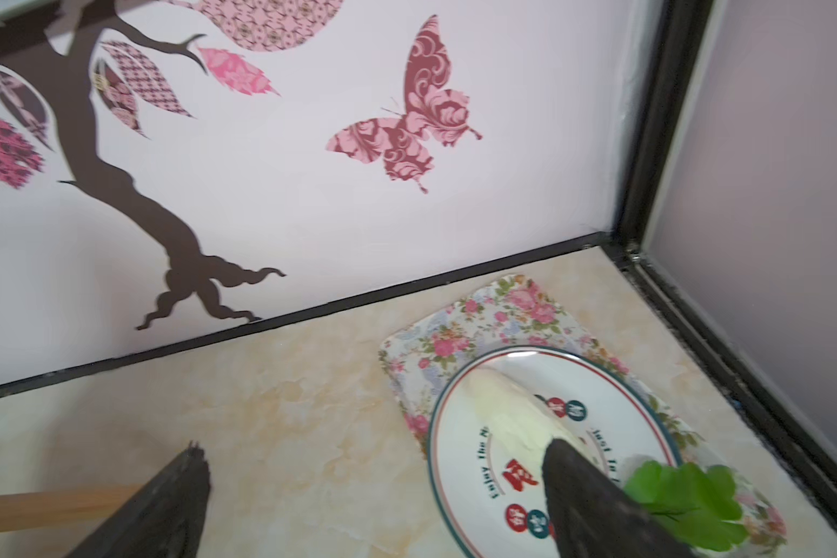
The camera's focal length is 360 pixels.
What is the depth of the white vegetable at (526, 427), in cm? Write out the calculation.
Real size ≈ 4.9 cm
Opposite edges: (506, 448), (547, 407)
Apparent size = sqrt((547 - 506)^2 + (448 - 407)^2) = 58 px
Depth = focal length * real size / apparent size = 360 * 4.9 / 58 = 30.4 cm
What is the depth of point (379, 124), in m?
0.430
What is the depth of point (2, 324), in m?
0.542
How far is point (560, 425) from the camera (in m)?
0.303
